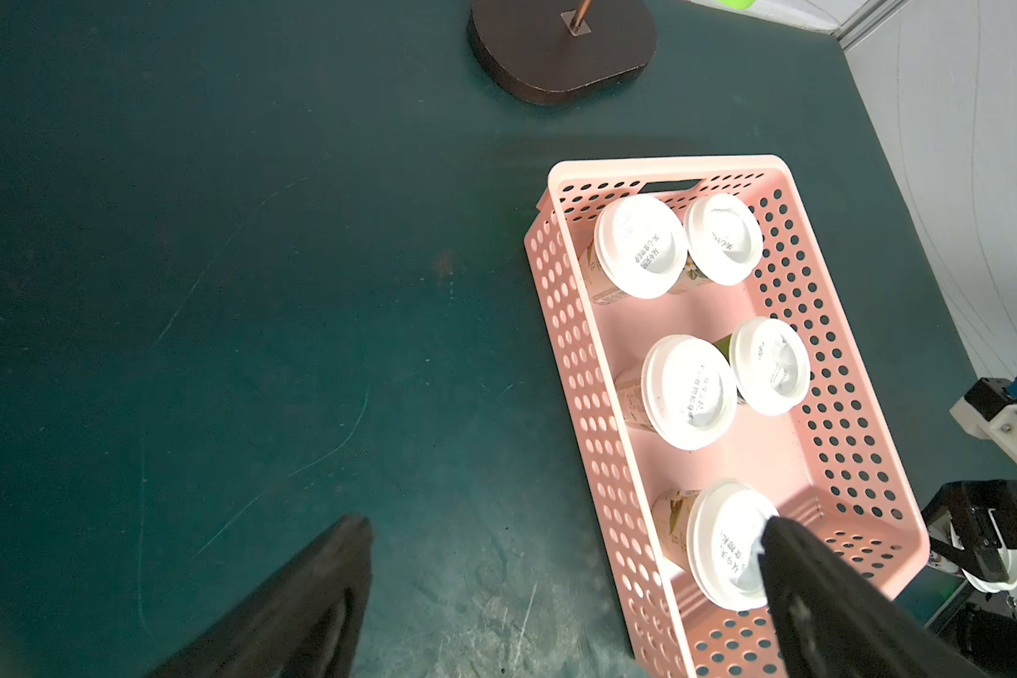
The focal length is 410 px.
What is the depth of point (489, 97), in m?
0.36
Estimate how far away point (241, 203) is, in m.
0.26
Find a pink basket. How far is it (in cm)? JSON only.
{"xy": [818, 457], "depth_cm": 39.0}
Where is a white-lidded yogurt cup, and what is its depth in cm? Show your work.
Location: (677, 392)
Edges: (645, 357), (718, 437)
Apparent size = √((718 − 645)² + (437 − 357)²) = 108 px
Actual size ≈ 6.9 cm
Depth = focal length × actual size ÷ apparent size = 410 × 6.9 ÷ 108 = 26.2 cm
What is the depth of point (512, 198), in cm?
34.1
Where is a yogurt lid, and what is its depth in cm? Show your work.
Location: (726, 240)
Edges: (708, 197), (740, 281)
Apparent size = √((740 − 708)² + (281 − 197)²) = 90 px
Actual size ≈ 6.7 cm
Depth = focal length × actual size ÷ apparent size = 410 × 6.7 ÷ 90 = 30.5 cm
